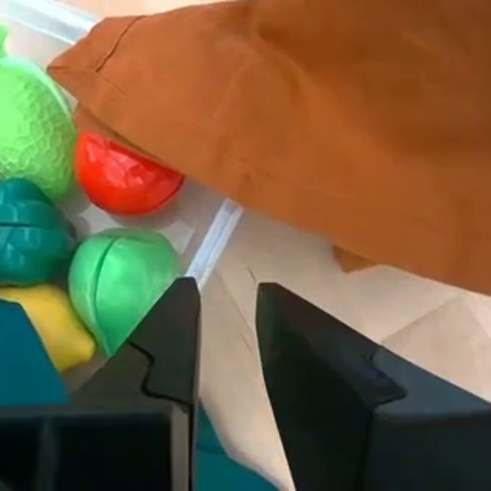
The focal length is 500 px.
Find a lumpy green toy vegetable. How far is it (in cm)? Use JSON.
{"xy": [17, 233], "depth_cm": 21.8}
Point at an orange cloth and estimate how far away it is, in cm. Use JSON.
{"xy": [419, 104], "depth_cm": 14.8}
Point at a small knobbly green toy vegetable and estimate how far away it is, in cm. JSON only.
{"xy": [20, 127], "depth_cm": 23.8}
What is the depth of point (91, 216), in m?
0.27
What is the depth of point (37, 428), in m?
0.04
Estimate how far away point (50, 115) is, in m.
0.24
